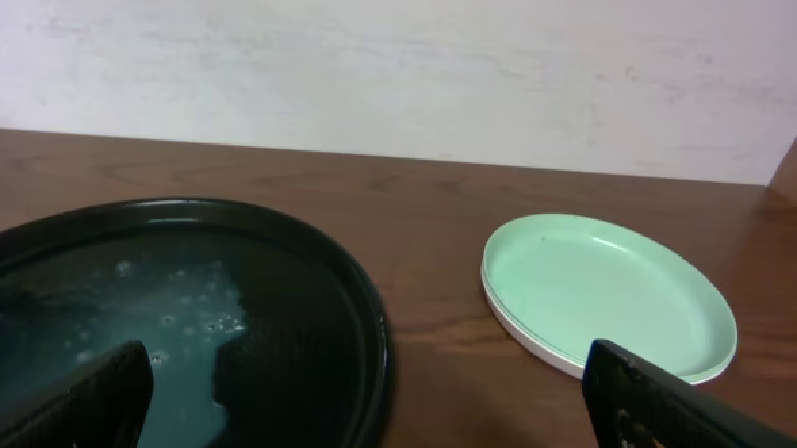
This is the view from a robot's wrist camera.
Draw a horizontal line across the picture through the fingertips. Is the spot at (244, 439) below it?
yes
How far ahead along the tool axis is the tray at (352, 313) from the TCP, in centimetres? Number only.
21.2
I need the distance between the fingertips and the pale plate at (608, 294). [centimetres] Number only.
35.4
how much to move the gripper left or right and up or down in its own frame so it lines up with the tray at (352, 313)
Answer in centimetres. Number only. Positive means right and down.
(-0.7, 14.1)
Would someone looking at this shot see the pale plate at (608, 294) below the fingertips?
no
